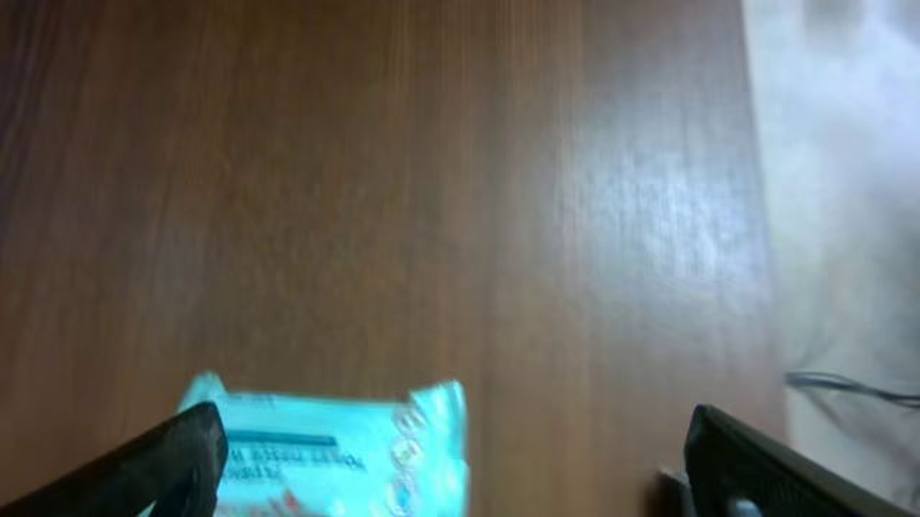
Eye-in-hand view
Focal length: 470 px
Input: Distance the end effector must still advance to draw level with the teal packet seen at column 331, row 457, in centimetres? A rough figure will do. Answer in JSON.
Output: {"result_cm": 5}
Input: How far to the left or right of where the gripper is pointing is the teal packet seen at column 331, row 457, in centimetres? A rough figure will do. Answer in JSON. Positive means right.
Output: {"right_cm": -5}
